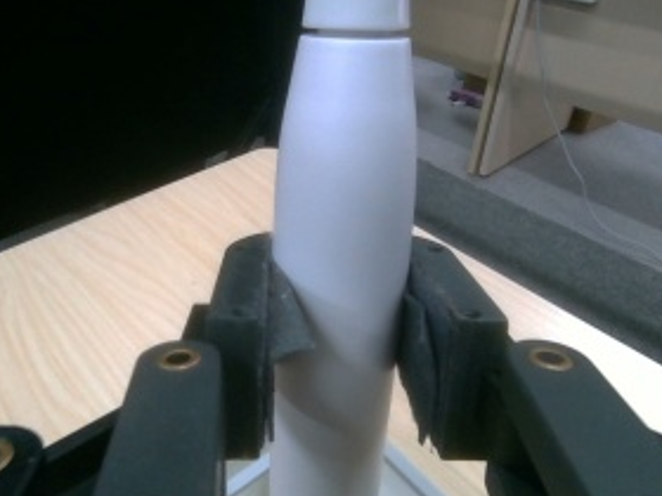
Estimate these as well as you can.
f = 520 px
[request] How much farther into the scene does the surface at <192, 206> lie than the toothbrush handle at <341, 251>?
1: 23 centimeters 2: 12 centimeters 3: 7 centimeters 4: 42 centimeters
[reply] 4: 42 centimeters
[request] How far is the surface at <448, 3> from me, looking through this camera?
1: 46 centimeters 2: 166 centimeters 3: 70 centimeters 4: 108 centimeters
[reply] 2: 166 centimeters
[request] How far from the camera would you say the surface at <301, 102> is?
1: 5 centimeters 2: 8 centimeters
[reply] 2: 8 centimeters
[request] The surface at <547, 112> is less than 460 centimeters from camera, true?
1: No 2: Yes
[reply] 2: Yes
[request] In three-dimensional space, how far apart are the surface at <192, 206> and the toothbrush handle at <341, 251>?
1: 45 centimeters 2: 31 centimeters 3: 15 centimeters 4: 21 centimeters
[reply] 1: 45 centimeters
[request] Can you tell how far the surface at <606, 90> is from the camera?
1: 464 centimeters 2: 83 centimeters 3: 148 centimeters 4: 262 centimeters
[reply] 3: 148 centimeters
